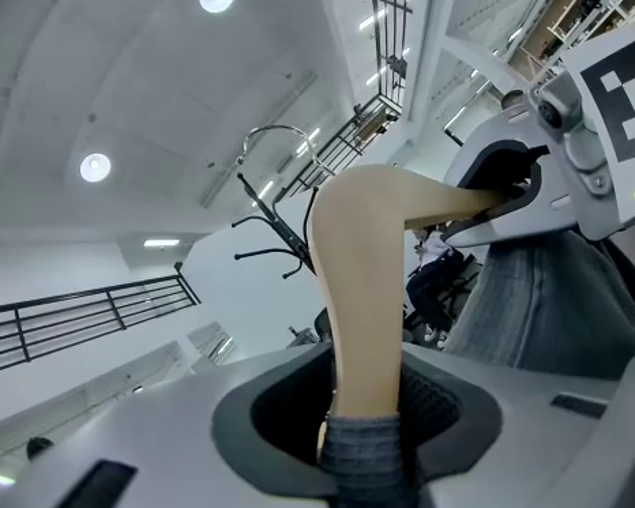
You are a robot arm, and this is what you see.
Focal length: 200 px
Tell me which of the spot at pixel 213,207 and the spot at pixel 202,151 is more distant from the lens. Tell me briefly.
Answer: Probably the spot at pixel 213,207.
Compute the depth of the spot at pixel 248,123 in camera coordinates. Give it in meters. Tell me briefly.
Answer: Around 4.54 metres.
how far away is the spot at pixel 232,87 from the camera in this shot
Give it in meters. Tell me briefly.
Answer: Maybe 3.47 metres.
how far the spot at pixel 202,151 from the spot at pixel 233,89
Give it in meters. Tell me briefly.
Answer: 1.59 metres
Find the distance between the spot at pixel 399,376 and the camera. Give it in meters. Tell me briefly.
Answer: The camera is 0.08 metres from the spot at pixel 399,376.
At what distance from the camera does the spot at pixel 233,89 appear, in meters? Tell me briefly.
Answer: Approximately 3.52 metres.
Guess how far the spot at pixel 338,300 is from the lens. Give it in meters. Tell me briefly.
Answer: Roughly 0.09 metres from the viewpoint.
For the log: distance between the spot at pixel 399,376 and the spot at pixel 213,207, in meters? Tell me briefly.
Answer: Around 6.77 metres, point to point.
